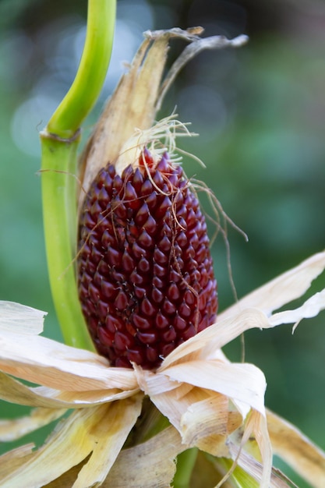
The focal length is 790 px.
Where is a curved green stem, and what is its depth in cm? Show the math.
Position in the image: (61, 237)
Endpoints: (54, 139), (71, 344)
Apparent size = √((71 − 54)² + (344 − 139)²) = 206 px
Physical size ≈ 5.9 cm
Distance = focal length × physical size ÷ apparent size = 790 × 5.9 ÷ 206 = 22.6 cm
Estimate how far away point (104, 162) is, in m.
0.231
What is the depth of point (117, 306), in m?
0.218
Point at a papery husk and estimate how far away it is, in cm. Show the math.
Position in the image: (139, 100)
Endpoints: (79, 205), (194, 27)
Apparent size = √((194 − 79)² + (205 − 27)²) = 212 px
Physical size ≈ 6.3 cm
Distance = focal length × physical size ÷ apparent size = 790 × 6.3 ÷ 212 = 23.5 cm
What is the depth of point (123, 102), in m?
0.235
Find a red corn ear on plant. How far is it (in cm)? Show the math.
Position in the image: (145, 263)
Endpoints: (143, 149), (146, 367)
Apparent size = √((146 − 143)² + (367 − 149)²) = 218 px
Physical size ≈ 6.0 cm
Distance = focal length × physical size ÷ apparent size = 790 × 6.0 ÷ 218 = 21.7 cm
